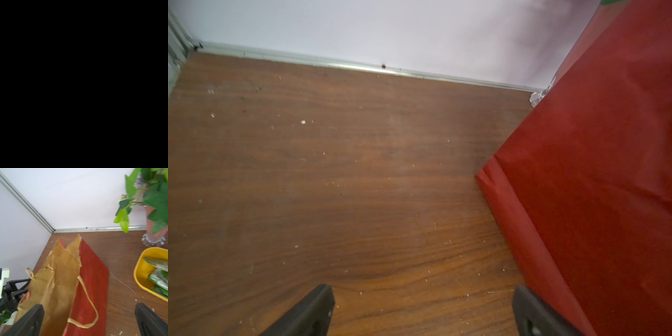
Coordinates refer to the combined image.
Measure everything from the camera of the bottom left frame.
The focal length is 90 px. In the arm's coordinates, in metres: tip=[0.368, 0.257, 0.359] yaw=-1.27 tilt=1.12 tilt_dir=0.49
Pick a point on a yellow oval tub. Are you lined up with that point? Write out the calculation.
Yellow oval tub: at (137, 270)
Going straight down, the gripper lands at: (118, 320)
Gap right in the image ≈ 0.102 m
Gap up in the image ≈ 0.149 m
Image right, in the arm's axes = (cos(yaw), sin(yaw)) = (cos(-1.27), sin(-1.27)) = (0.296, -0.955)
Image up, in the arm's axes = (-sin(yaw), cos(yaw)) = (0.955, 0.296)
Move = gap right * image right + gap up * image up = 0.102 * (0.296, -0.955) + 0.149 * (0.955, 0.296) = (0.172, -0.053) m
New position = tip + move = (0.368, 0.257) + (0.172, -0.053) = (0.540, 0.204) m
Length of the move = sqrt(0.172^2 + (-0.053)^2) = 0.180 m
Lined up (within 0.02 m)? 0.180 >= 0.02, so no
